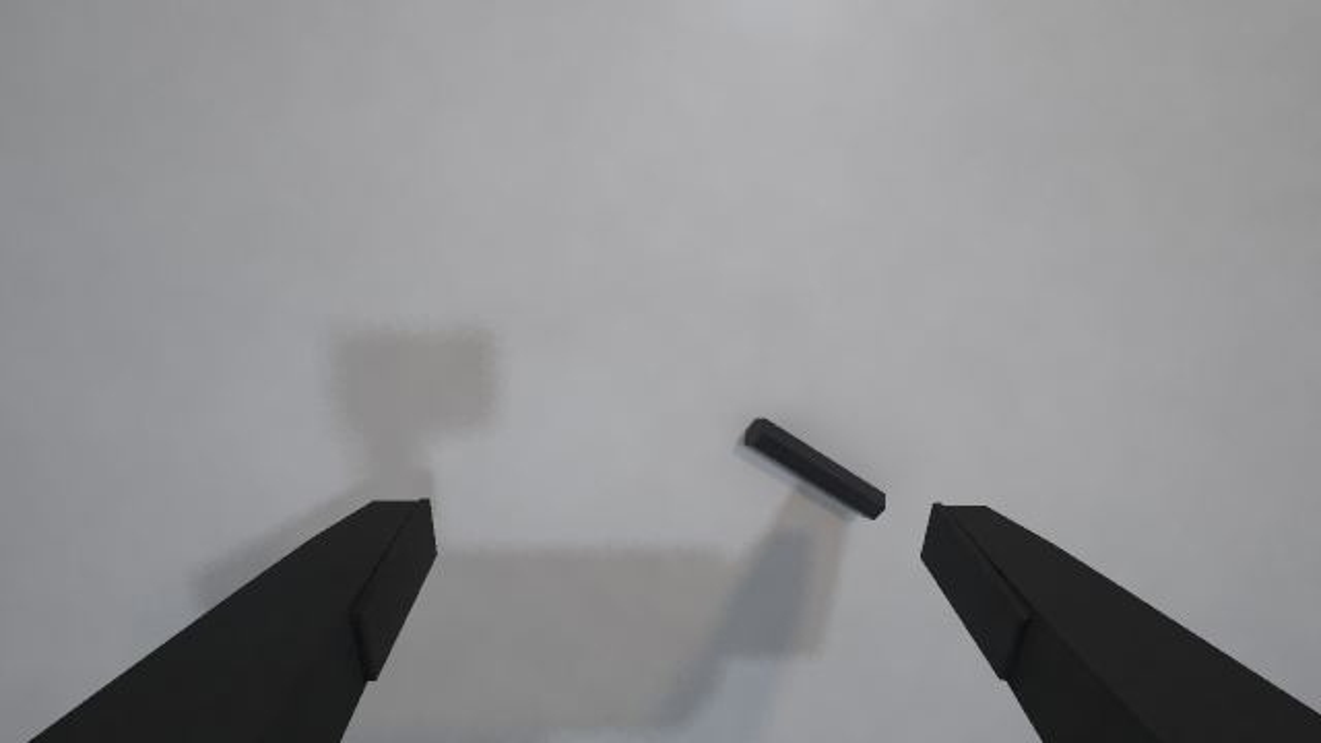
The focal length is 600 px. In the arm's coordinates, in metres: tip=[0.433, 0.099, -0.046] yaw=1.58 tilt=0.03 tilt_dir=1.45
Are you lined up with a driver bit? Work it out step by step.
Driver bit: pixel (814, 469)
Going straight down, the gripper lands at: (669, 427)
Gap right in the picture ≈ 0.039 m
Gap up in the picture ≈ -0.008 m
Picture right, in the arm's axes = (cos(yaw), sin(yaw)) = (cos(1.58), sin(1.58)) = (-0.009, 1.000)
Picture up, in the arm's axes = (-sin(yaw), cos(yaw)) = (-1.000, -0.009)
Move = gap right × picture right + gap up × picture up = 0.039 × (-0.009, 1.000) + (-0.008) × (-1.000, -0.009) = (0.008, 0.039) m
Target = tip + move = (0.433, 0.099) + (0.008, 0.039) = (0.441, 0.138) m
Length of the move = √(0.008² + 0.039²) = 0.040 m
Lined up (within 0.02 m)? 0.040 ≥ 0.02, so no
